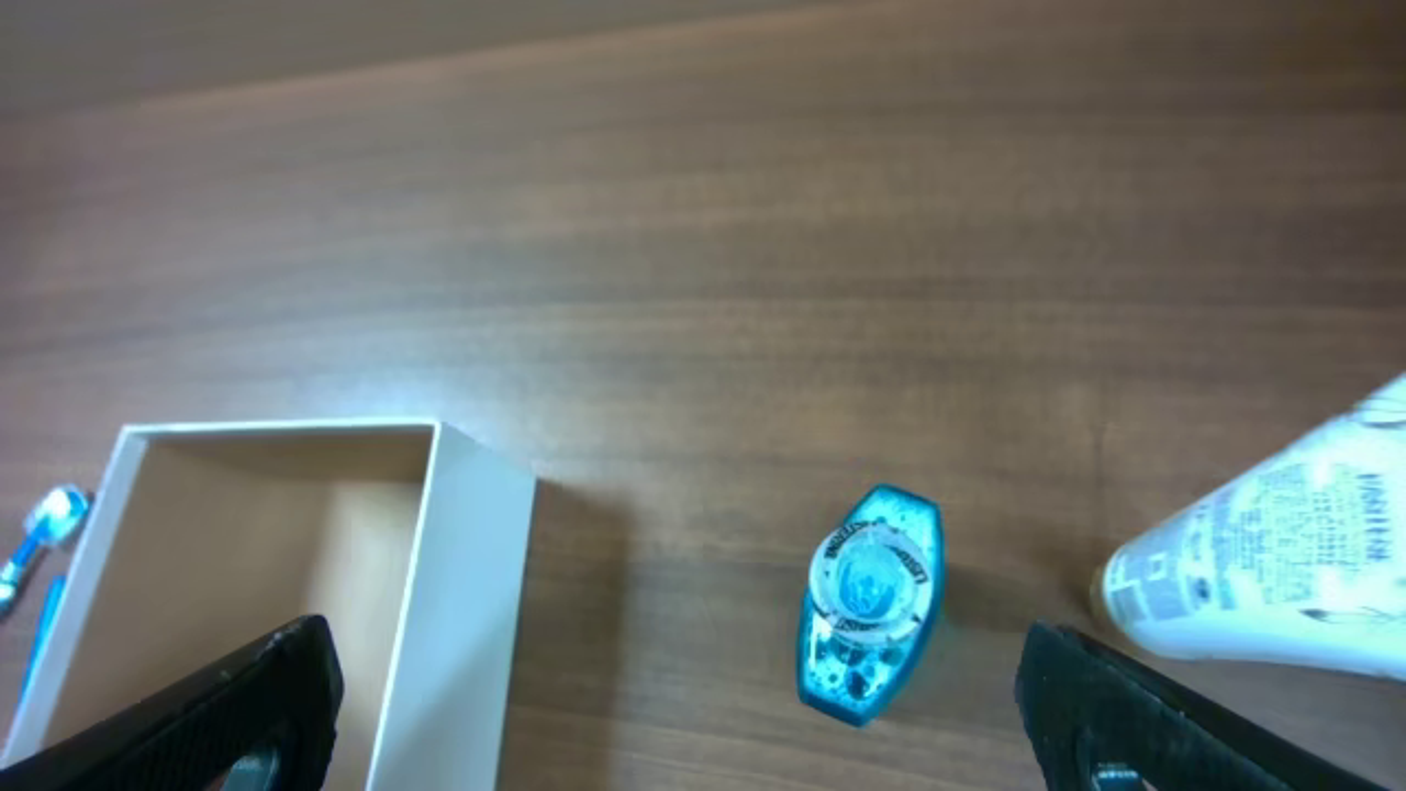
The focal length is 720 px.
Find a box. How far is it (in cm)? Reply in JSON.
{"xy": [354, 519], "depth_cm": 42.6}
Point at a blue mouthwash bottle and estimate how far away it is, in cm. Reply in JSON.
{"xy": [875, 563], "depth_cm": 18.5}
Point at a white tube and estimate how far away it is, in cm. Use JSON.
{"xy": [1262, 581], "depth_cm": 19.4}
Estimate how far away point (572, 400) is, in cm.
42.3
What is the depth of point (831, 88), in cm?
46.6
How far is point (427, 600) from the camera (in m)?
0.299
